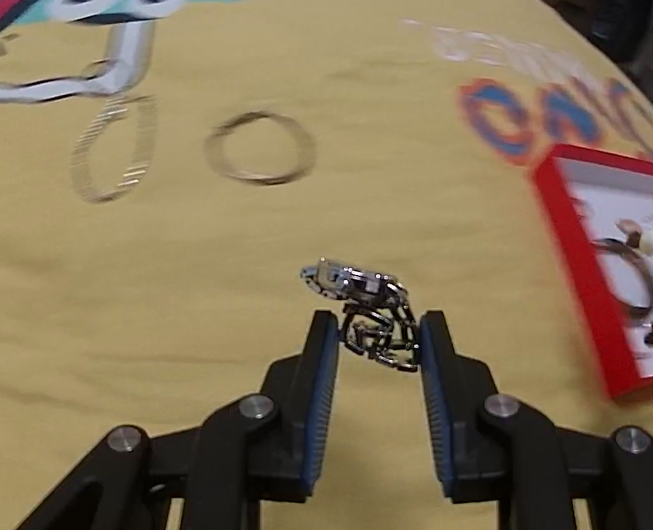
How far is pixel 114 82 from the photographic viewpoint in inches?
11.97

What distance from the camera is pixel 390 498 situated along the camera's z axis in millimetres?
191

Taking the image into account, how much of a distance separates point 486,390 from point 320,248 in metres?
0.185

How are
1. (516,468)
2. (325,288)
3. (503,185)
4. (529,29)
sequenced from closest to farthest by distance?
(516,468)
(325,288)
(503,185)
(529,29)

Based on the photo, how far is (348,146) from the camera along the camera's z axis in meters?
0.310

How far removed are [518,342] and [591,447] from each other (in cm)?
19.6

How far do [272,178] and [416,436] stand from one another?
180 mm

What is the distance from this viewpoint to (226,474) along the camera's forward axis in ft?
0.200

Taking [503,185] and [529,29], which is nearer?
[503,185]

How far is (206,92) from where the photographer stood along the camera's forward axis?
31.5 cm

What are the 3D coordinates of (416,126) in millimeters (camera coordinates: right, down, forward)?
(72, -111, 337)

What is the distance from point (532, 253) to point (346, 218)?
13.6cm

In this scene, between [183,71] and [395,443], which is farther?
[183,71]

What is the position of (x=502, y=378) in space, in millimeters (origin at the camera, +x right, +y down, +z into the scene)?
(99, 68, 233)

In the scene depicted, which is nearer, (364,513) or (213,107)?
(364,513)

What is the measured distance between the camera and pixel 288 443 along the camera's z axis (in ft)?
0.240

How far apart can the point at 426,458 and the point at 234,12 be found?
42.7 cm

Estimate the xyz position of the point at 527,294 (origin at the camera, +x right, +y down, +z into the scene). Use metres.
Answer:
(0.131, 0.022, 0.268)

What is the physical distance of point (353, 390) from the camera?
0.218 m

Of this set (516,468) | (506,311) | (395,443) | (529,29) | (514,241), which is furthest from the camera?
(529,29)

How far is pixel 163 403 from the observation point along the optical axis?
0.652ft

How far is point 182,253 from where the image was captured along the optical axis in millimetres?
241

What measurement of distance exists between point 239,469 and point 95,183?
248 millimetres
